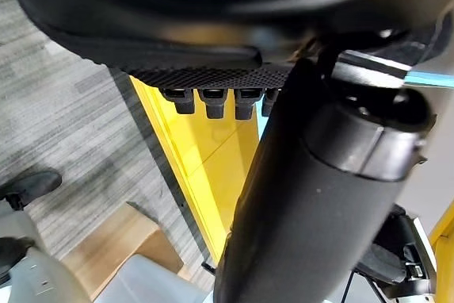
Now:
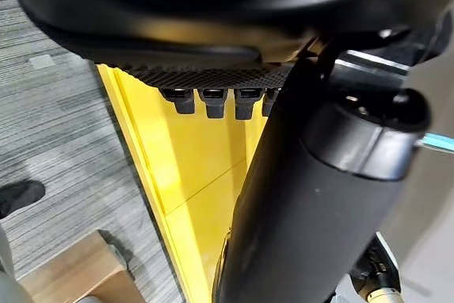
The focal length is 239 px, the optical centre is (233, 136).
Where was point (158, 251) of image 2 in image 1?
[178, 216]
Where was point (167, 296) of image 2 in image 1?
[191, 256]
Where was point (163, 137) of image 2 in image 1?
hidden
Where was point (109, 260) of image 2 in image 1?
[142, 223]
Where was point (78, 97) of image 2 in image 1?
[92, 80]
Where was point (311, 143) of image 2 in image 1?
on the gripper
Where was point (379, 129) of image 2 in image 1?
on the gripper
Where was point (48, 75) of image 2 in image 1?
[63, 60]
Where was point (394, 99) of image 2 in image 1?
on the gripper
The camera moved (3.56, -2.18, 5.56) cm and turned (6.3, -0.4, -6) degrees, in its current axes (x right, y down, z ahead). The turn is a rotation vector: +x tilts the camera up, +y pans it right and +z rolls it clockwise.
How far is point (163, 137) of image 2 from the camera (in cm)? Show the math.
In image 1: hidden, so can't triangulate
Depth by eye ~ 63.2 cm
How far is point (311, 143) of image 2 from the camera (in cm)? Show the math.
In image 1: it moves with the camera, so can't triangulate
Depth by eye ~ 5.4 cm
